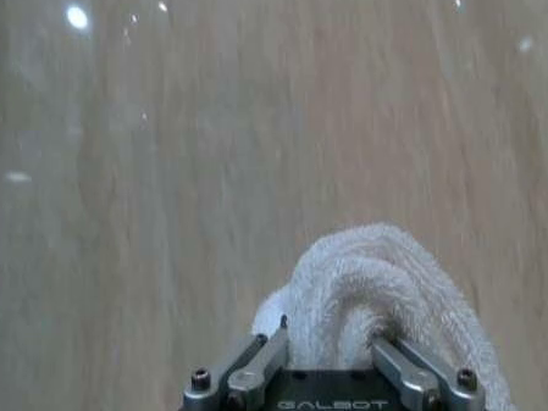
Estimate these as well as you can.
Of the spot at pixel (392, 326) and the spot at pixel (272, 22), the lower depth value goes to the spot at pixel (392, 326).
The distance from the camera to the spot at pixel (57, 10) minus the distance to the spot at pixel (118, 335) comes out to 2 inches.
The spot at pixel (186, 28) sits 12 inches from the camera.
Taking depth into account, the spot at pixel (57, 10) and the spot at pixel (272, 22) are 7 inches apart.
The distance between the lens and the spot at pixel (86, 299) is 11 inches.
The spot at pixel (392, 326) and the spot at pixel (9, 88) are 12 inches apart.
The estimated depth of the spot at pixel (9, 88) from the camera is 12 inches.
